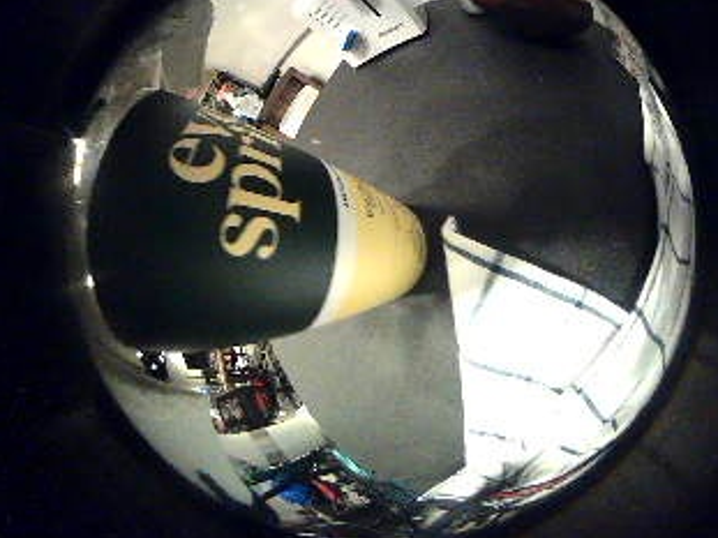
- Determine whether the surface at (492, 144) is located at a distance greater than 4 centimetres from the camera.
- Yes
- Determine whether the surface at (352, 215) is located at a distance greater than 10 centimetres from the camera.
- No
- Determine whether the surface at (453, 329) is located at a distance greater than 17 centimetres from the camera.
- No
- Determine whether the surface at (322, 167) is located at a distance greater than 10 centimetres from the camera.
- No
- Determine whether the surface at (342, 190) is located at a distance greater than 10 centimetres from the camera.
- No
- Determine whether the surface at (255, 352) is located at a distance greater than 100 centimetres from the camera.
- Yes
